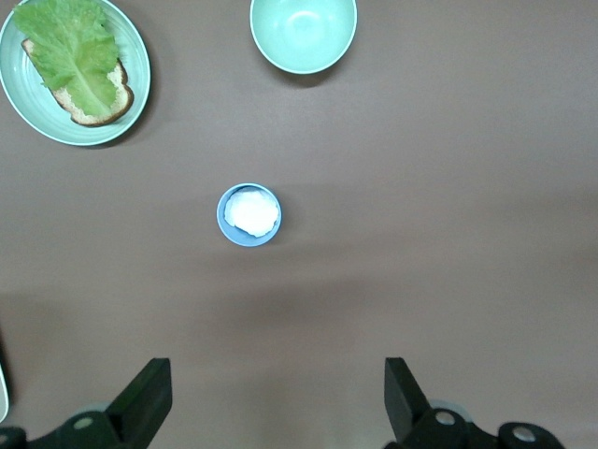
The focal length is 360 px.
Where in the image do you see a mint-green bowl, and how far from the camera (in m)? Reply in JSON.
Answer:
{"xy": [305, 34], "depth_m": 0.489}

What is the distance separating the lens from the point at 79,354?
57.7 cm

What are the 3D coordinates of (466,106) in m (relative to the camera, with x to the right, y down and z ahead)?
(0.236, -0.175, 0.516)

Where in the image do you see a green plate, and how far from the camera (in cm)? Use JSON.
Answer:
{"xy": [140, 56], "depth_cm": 48.4}

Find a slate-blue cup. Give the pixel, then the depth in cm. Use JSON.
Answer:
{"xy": [249, 214], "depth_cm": 53.6}

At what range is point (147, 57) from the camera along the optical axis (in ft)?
1.56

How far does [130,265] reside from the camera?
21.67 inches

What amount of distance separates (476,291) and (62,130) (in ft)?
2.16

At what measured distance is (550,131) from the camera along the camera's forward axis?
526 mm

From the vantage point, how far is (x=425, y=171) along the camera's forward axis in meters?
0.53

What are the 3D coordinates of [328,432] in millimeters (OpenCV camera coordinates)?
(45, 349, 616)

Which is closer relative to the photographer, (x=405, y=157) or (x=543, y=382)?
(x=405, y=157)

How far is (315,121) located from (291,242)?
0.18 meters

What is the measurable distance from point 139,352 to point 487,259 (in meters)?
0.57

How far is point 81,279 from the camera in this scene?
0.55m

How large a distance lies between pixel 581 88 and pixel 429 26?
24.0 cm

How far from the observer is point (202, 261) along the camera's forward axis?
0.55 m

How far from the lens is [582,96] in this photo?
51.8 centimetres

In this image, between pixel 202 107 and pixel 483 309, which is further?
pixel 483 309
